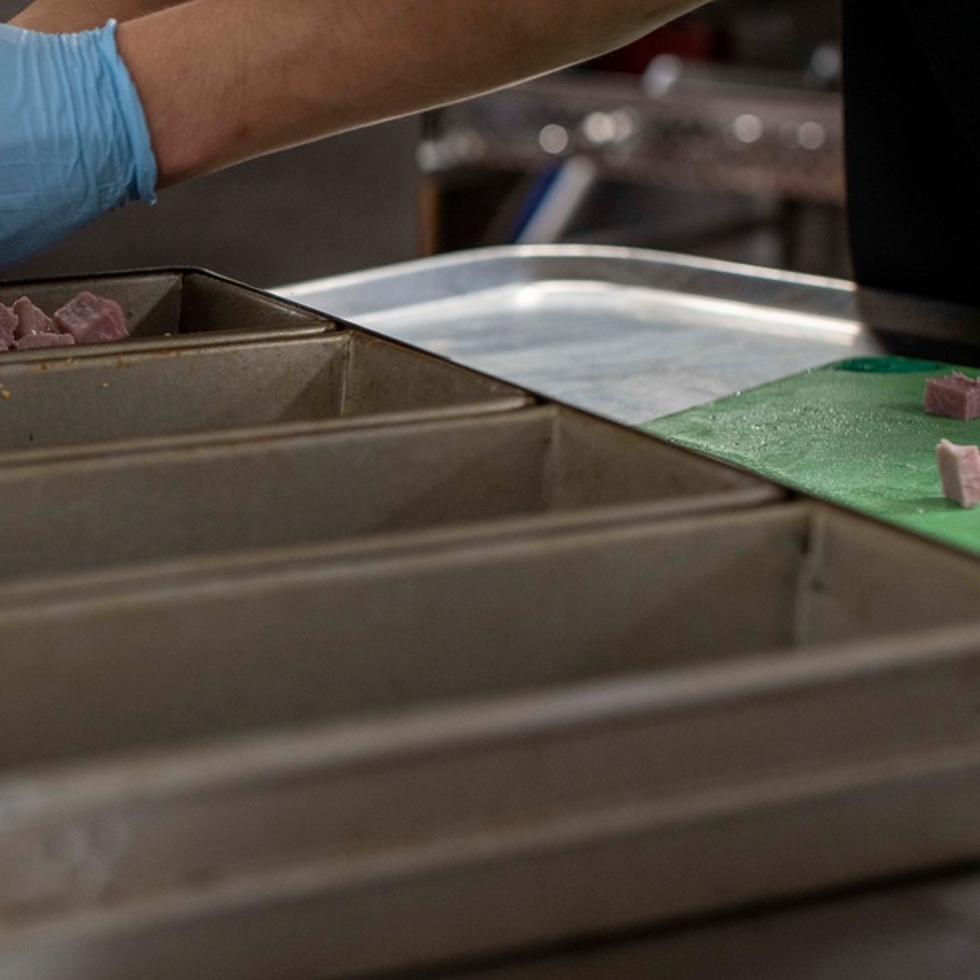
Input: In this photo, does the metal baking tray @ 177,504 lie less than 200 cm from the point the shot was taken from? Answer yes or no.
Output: Yes
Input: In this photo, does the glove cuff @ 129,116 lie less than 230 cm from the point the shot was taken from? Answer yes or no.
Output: Yes
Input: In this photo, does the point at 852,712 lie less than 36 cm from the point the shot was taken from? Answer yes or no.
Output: No
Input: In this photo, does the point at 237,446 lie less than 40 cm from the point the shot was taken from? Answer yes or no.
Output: No
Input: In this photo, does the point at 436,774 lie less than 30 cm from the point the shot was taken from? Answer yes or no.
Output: No
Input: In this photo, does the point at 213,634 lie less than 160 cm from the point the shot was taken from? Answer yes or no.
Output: Yes
